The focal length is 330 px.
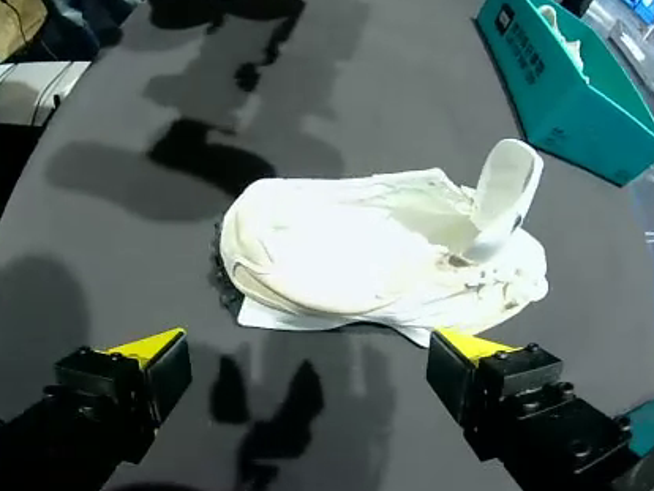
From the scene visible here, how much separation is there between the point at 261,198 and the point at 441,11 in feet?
2.07

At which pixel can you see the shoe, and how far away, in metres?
(365,248), 0.217 metres

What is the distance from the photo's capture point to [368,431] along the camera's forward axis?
238mm

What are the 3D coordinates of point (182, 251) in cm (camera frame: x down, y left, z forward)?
(0.7, 11.8, 25.8)

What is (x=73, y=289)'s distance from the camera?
22.1cm

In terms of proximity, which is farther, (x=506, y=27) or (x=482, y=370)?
(x=506, y=27)

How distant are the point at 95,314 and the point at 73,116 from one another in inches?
9.02

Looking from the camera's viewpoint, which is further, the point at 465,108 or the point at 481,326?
the point at 465,108

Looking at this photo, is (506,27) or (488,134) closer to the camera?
(488,134)

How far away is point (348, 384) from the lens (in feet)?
0.82

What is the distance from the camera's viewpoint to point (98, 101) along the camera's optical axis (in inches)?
11.34

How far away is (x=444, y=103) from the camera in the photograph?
1.311 ft

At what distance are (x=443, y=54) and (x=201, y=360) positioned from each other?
53.0 centimetres

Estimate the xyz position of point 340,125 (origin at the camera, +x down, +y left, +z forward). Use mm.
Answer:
(-128, -15, 342)

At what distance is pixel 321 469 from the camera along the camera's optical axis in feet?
0.72

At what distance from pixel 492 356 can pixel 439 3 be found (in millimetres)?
735

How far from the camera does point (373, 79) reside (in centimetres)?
38.5

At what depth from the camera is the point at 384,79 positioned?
39.0 cm
